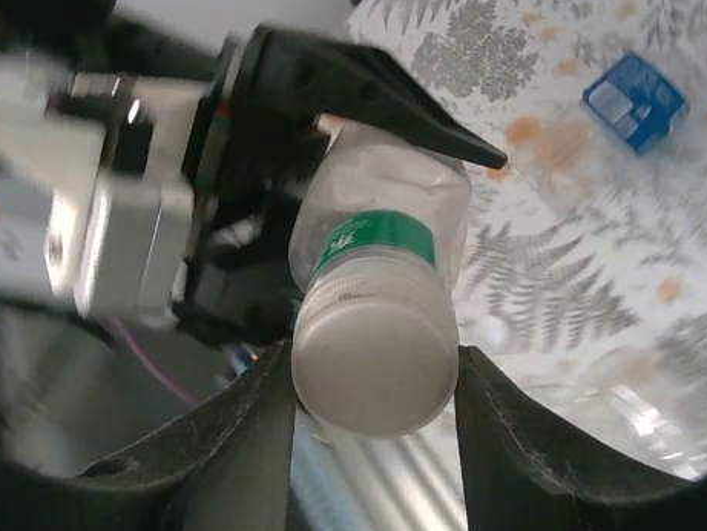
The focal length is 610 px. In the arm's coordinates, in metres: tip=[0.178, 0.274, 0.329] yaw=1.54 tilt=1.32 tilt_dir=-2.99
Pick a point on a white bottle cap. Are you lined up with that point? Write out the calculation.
White bottle cap: pixel (376, 339)
Where the gripper would land if lowered vertically: (377, 354)
Offset right in the picture ≈ 0.010 m
Offset up in the picture ≈ -0.001 m
Picture right, in the arm's axes = (cos(yaw), sin(yaw)) = (cos(1.54), sin(1.54)) = (0.031, 1.000)
Picture up, in the arm's axes = (-sin(yaw), cos(yaw)) = (-1.000, 0.031)
Move = offset right × picture right + offset up × picture up = 0.010 × (0.031, 1.000) + (-0.001) × (-1.000, 0.031) = (0.001, 0.010) m
Goal = tip + move = (0.178, 0.274) + (0.001, 0.010) = (0.179, 0.284) m
Length of the move = √(0.001² + 0.010²) = 0.010 m
Lined up (within 0.02 m)? 0.010 < 0.02, so yes
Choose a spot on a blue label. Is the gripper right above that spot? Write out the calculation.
Blue label: pixel (635, 102)
Where the gripper would land if lowered vertically: (377, 354)
Offset right in the picture ≈ 0.030 m
Offset up in the picture ≈ 0.231 m
Picture right, in the arm's axes = (cos(yaw), sin(yaw)) = (cos(1.54), sin(1.54)) = (0.031, 1.000)
Picture up, in the arm's axes = (-sin(yaw), cos(yaw)) = (-1.000, 0.031)
Move = offset right × picture right + offset up × picture up = 0.030 × (0.031, 1.000) + 0.231 × (-1.000, 0.031) = (-0.230, 0.037) m
Goal = tip + move = (0.178, 0.274) + (-0.230, 0.037) = (-0.052, 0.311) m
Length of the move = √((-0.230)² + 0.037²) = 0.233 m
Lined up (within 0.02 m)? 0.233 ≥ 0.02, so no
